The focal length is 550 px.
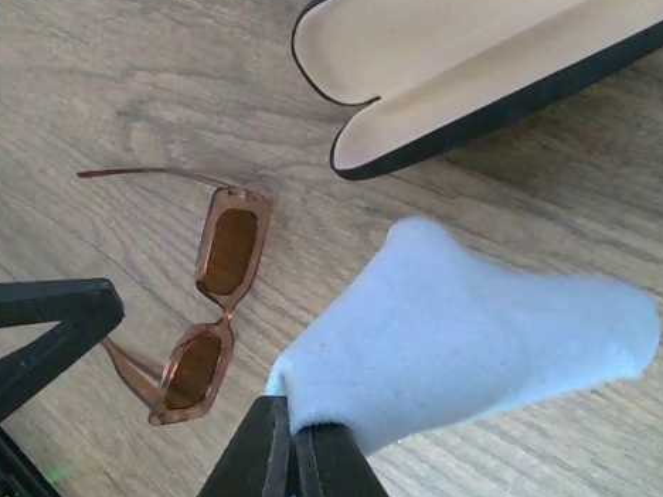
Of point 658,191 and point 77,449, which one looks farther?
point 77,449

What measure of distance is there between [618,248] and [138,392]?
30.0 cm

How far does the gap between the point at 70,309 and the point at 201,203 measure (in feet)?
0.653

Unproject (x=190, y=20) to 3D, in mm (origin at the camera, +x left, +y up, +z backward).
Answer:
(94, 152, -355)

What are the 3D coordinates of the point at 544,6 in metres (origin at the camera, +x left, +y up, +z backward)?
(-0.095, 0.109, -0.251)

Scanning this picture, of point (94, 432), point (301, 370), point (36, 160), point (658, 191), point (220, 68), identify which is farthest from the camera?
point (36, 160)

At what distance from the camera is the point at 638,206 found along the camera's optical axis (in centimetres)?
24.4

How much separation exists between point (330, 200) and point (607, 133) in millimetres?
136

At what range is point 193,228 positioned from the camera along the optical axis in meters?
0.351

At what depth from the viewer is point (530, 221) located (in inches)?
10.34

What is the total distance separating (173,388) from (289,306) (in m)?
0.081

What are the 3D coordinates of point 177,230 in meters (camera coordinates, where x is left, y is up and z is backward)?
(0.102, 0.012, -0.358)

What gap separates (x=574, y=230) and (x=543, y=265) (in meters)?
0.020

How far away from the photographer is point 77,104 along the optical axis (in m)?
0.405

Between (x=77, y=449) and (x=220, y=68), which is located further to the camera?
(x=77, y=449)

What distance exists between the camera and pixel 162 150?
1.195 feet

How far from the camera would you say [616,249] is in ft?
0.811

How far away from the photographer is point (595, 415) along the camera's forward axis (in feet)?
0.822

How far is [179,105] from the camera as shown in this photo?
35.8cm

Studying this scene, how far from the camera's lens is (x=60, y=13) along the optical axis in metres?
0.415

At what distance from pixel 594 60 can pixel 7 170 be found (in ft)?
1.441

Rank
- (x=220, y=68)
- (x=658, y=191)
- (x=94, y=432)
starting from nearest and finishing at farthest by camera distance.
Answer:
(x=658, y=191) → (x=220, y=68) → (x=94, y=432)

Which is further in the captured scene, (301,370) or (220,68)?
(220,68)
